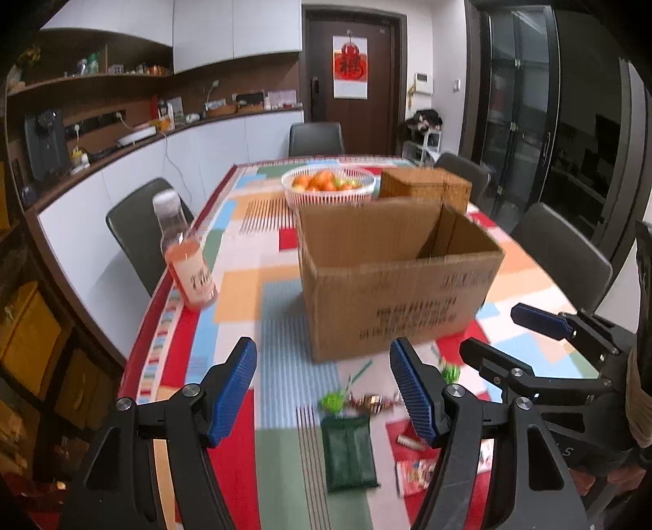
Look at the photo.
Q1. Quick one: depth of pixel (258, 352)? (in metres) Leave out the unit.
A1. 0.322

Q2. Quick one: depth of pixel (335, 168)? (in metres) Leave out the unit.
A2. 0.748

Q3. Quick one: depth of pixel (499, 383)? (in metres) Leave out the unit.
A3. 0.094

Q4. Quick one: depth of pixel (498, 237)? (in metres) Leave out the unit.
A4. 0.552

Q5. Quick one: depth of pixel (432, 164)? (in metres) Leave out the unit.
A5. 1.882

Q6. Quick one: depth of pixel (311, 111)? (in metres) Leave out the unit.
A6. 1.984

